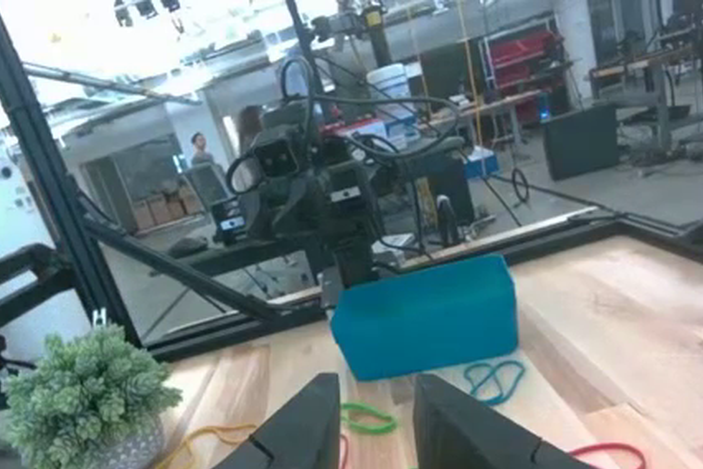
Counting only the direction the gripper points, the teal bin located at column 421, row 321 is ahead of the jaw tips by 37.6 cm.
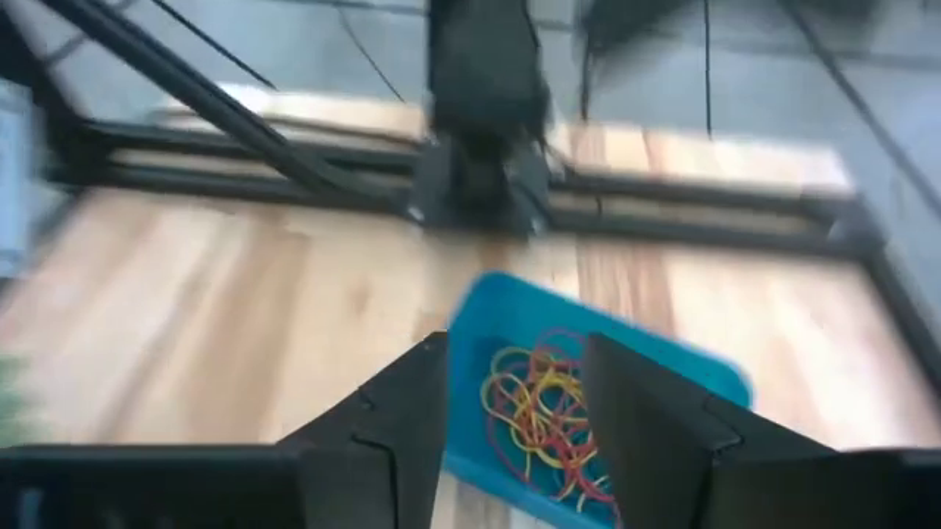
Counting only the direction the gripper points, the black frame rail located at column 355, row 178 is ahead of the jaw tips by 33.3 cm.
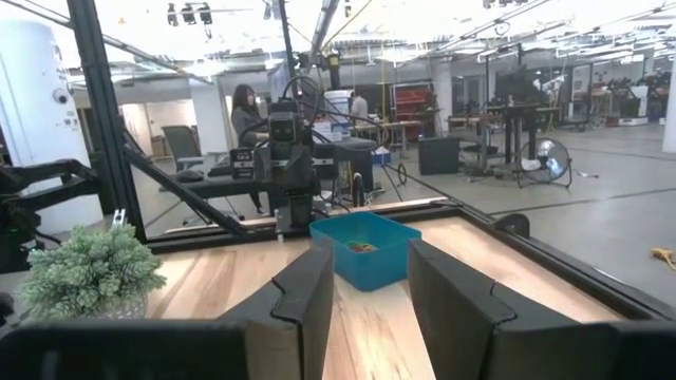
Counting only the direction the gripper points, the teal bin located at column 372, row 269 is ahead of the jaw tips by 34.2 cm.
